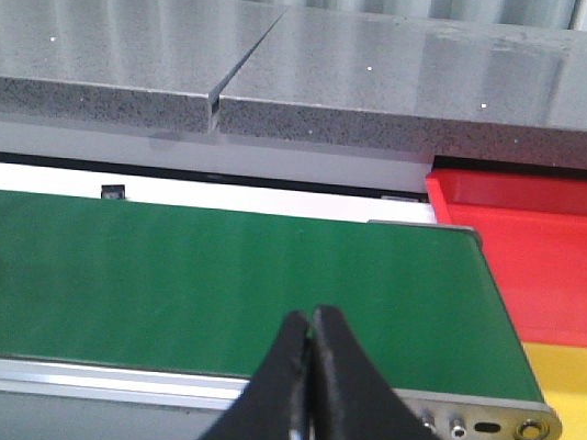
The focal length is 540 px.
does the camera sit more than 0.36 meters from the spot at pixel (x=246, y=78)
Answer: yes
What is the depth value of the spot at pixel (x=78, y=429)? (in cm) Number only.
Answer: 27.3
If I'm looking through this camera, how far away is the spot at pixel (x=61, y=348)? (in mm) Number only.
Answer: 259
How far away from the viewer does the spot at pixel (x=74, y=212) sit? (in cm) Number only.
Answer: 36.6
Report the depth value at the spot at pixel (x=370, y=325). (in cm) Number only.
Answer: 28.5
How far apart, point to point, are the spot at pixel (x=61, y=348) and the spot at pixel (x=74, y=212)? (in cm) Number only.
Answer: 13.1
